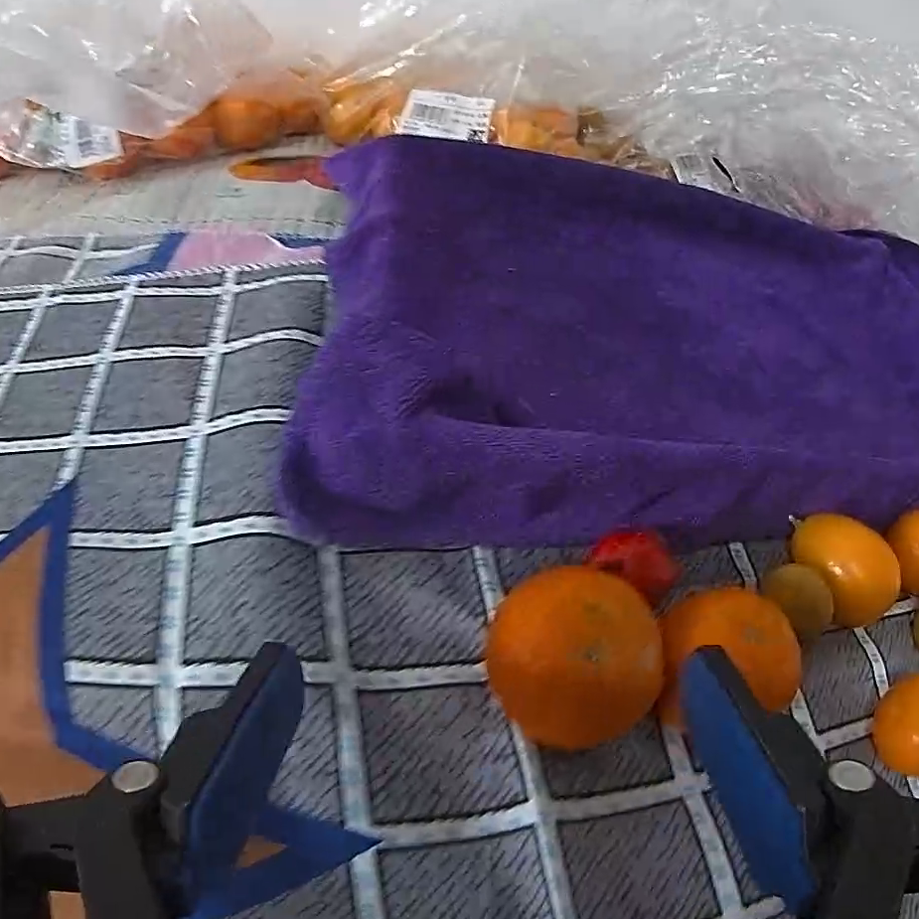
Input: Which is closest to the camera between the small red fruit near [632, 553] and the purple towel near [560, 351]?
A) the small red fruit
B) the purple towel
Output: A) the small red fruit
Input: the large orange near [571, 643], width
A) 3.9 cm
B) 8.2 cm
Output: A) 3.9 cm
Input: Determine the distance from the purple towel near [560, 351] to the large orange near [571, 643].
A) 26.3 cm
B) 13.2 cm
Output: B) 13.2 cm
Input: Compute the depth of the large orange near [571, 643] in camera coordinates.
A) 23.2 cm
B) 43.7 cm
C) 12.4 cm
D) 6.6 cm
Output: C) 12.4 cm
